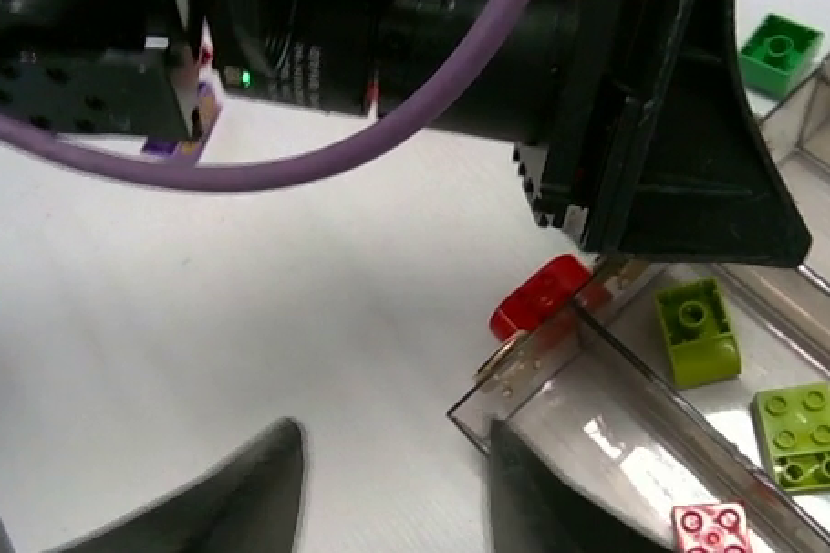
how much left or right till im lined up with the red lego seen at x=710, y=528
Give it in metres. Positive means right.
+0.14
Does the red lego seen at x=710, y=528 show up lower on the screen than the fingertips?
yes
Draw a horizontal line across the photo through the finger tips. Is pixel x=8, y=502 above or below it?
below
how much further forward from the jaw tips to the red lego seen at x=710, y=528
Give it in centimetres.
6
